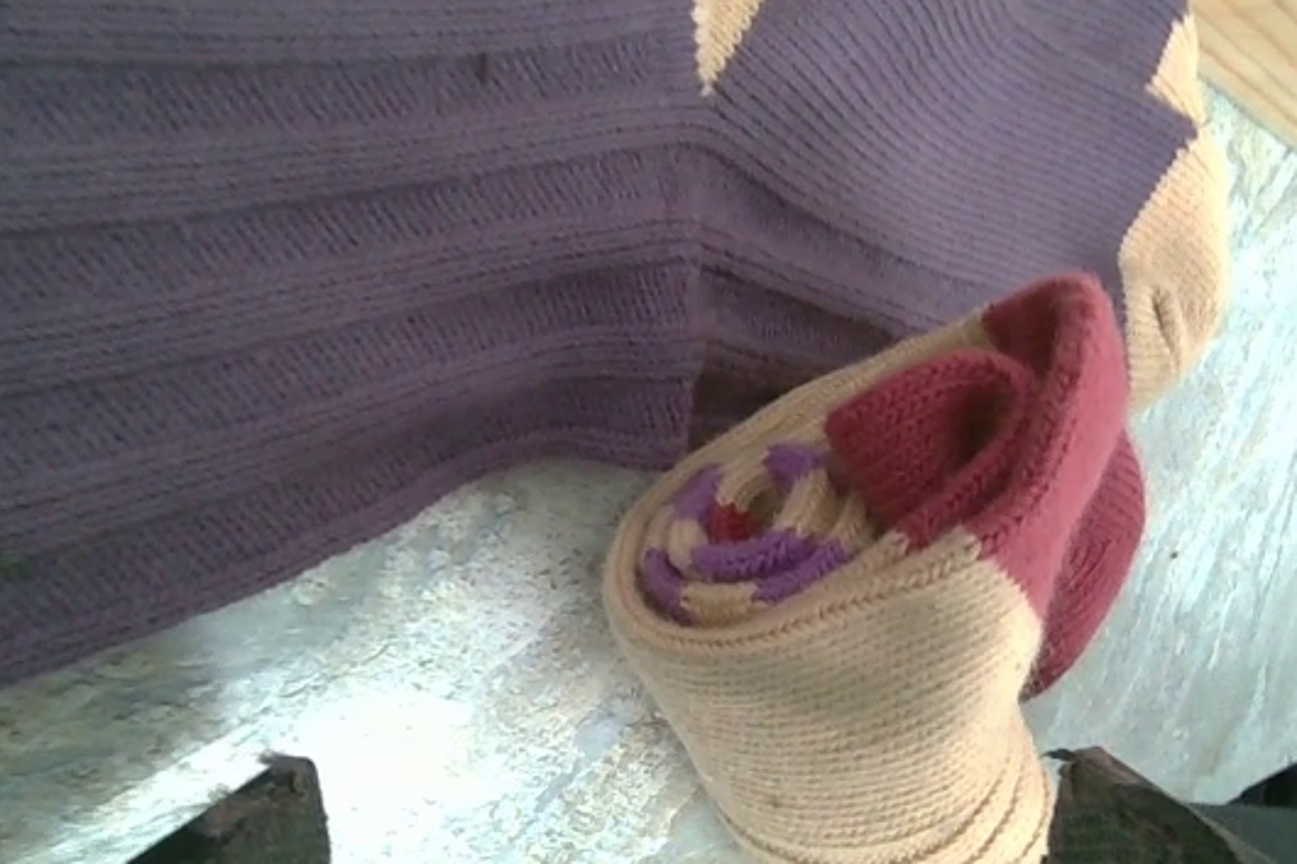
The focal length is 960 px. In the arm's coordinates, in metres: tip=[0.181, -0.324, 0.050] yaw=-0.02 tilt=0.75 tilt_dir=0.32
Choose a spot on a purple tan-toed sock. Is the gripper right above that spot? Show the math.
Purple tan-toed sock: at (390, 206)
Going straight down, the gripper lands at: (473, 665)
Offset right in the image ~ -0.010 m
Offset up in the image ~ 0.059 m
Image right, in the arm's axes = (cos(yaw), sin(yaw)) = (cos(-0.02), sin(-0.02)) = (1.000, -0.020)
Image up, in the arm's axes = (-sin(yaw), cos(yaw)) = (0.020, 1.000)
Move = offset right * image right + offset up * image up = -0.010 * (1.000, -0.020) + 0.059 * (0.020, 1.000) = (-0.009, 0.059) m
New position = tip + move = (0.181, -0.324) + (-0.009, 0.059) = (0.172, -0.265) m
Length of the move = sqrt((-0.009)**2 + 0.059**2) = 0.060 m
Lined up (within 0.02 m)? 0.060 >= 0.02, so no
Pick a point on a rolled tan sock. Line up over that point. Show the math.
Rolled tan sock: at (877, 595)
Going straight down, the gripper lands at: (473, 665)
Offset right in the image ~ 0.025 m
Offset up in the image ~ 0.016 m
Image right, in the arm's axes = (cos(yaw), sin(yaw)) = (cos(-0.02), sin(-0.02)) = (1.000, -0.020)
Image up, in the arm's axes = (-sin(yaw), cos(yaw)) = (0.020, 1.000)
Move = offset right * image right + offset up * image up = 0.025 * (1.000, -0.020) + 0.016 * (0.020, 1.000) = (0.025, 0.015) m
New position = tip + move = (0.181, -0.324) + (0.025, 0.015) = (0.206, -0.309) m
Length of the move = sqrt(0.025**2 + 0.015**2) = 0.029 m
Lined up before moving (within 0.02 m)? 0.029 >= 0.02, so no
